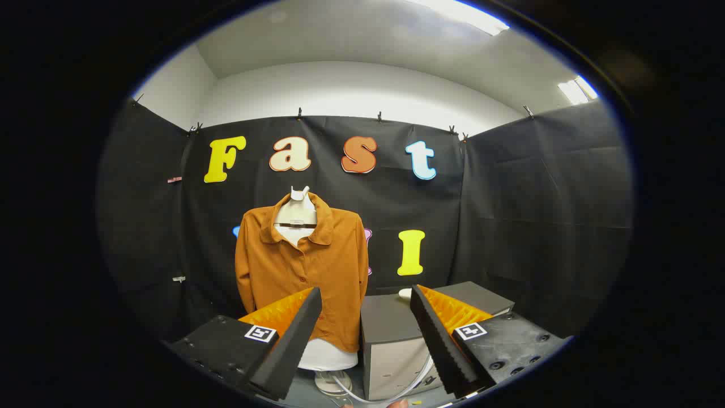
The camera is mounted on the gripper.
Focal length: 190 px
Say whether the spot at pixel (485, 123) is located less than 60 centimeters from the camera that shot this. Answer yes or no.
No.
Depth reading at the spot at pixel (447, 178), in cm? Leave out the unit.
105.2
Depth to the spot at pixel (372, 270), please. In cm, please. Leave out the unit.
94.6
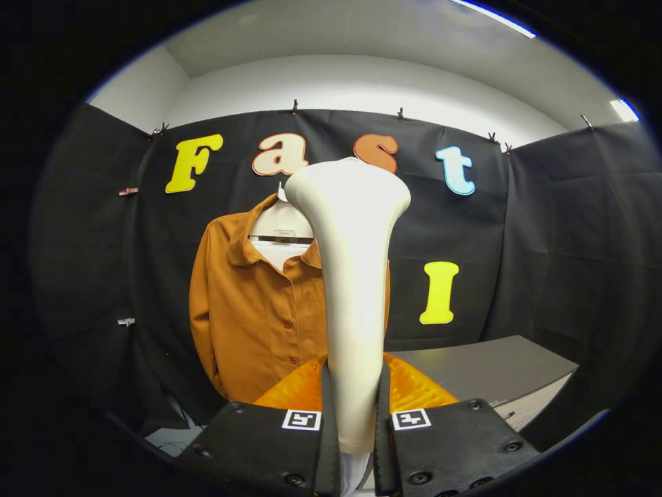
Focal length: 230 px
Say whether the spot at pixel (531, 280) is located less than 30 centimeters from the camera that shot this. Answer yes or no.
No.
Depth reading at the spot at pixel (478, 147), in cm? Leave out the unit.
83.5
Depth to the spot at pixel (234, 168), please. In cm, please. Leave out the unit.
83.1
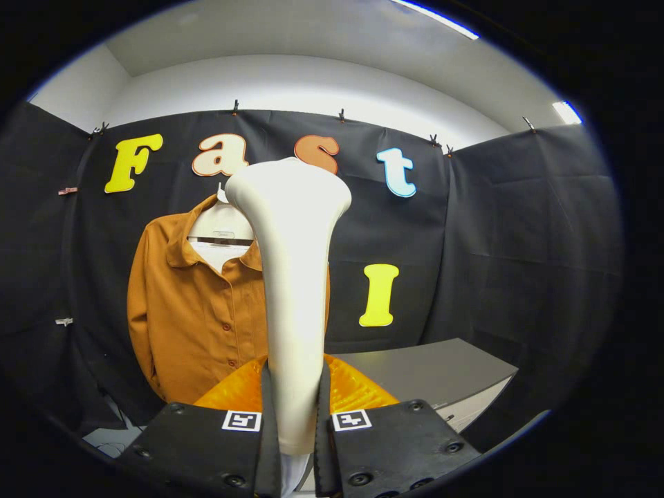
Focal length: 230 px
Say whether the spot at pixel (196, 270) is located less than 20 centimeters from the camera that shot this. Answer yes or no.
No.
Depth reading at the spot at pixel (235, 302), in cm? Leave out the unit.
37.6
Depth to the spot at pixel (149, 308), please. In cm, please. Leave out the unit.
31.9
